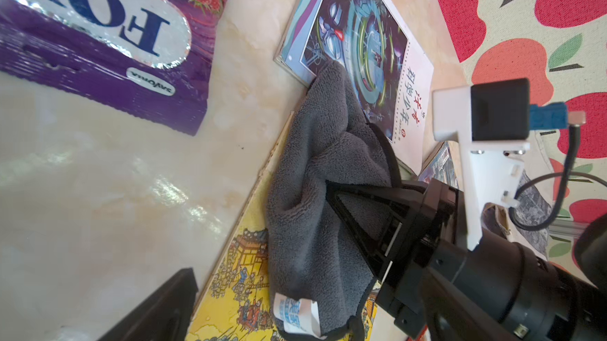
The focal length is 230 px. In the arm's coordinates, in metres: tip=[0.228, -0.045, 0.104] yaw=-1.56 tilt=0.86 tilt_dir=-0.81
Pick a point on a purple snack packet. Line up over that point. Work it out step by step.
Purple snack packet: at (101, 17)
Going straight down, the gripper lands at: (225, 231)
Offset right in the picture ≈ -0.070 m
Offset up in the picture ≈ 0.110 m
Picture right, in the arm's axes = (cos(yaw), sin(yaw)) = (cos(-1.56), sin(-1.56)) = (0.011, -1.000)
Picture up, in the arm's axes = (-sin(yaw), cos(yaw)) = (1.000, 0.011)
Move = offset right · picture right + offset up · picture up = -0.070 · (0.011, -1.000) + 0.110 · (1.000, 0.011) = (0.109, 0.071) m
Target = tip + move = (0.228, -0.045) + (0.109, 0.071) = (0.337, 0.026) m
Length of the move = √(0.109² + 0.071²) = 0.130 m
Lined up already (within 0.02 m)? 0.130 ≥ 0.02, so no
